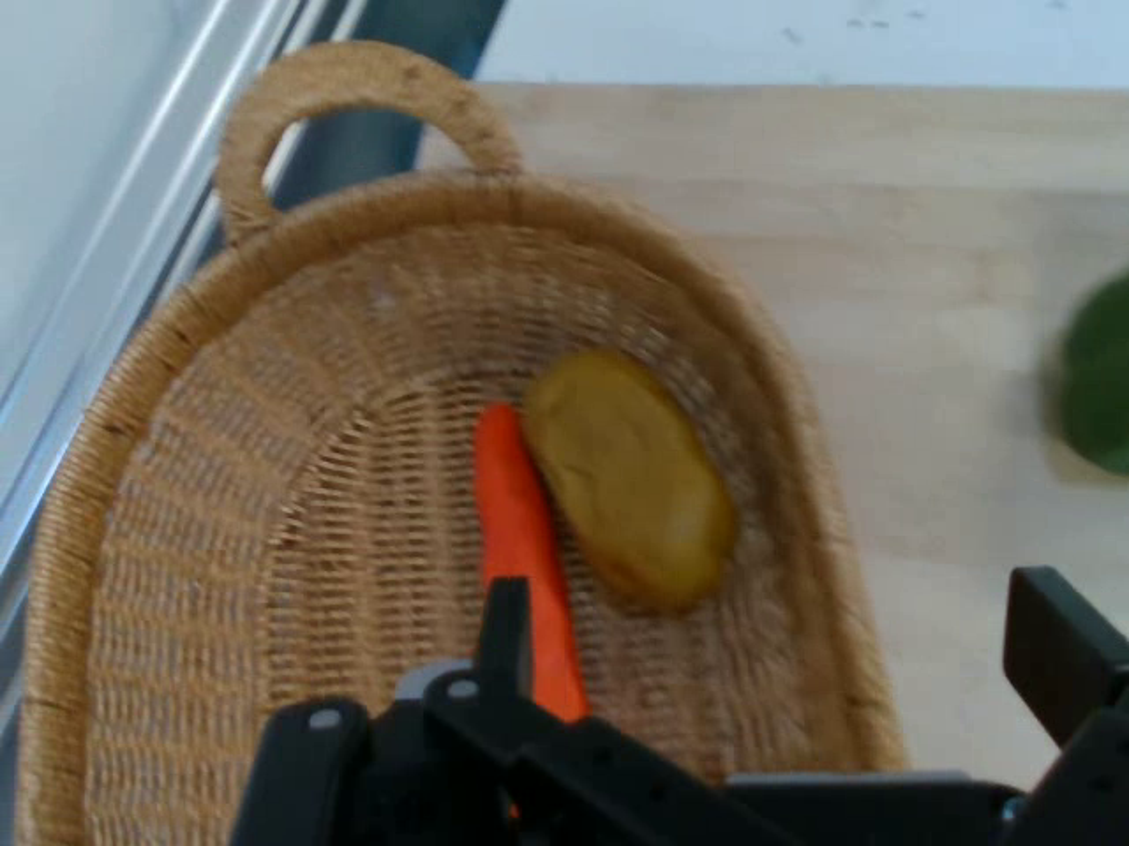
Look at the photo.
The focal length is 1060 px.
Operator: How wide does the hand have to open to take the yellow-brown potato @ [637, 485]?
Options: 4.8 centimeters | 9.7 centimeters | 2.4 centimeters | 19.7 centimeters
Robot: 4.8 centimeters
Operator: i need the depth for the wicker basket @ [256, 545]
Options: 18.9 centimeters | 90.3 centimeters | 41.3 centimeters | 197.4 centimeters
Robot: 41.3 centimeters
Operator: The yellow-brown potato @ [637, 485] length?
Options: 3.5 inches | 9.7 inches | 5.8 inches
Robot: 3.5 inches
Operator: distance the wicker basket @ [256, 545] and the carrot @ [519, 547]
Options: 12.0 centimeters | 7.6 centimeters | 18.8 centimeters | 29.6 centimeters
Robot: 12.0 centimeters
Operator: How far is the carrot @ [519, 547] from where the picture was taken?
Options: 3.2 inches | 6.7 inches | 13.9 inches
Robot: 13.9 inches
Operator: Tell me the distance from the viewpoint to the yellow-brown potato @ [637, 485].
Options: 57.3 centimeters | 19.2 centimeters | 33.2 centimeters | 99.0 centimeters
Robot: 33.2 centimeters
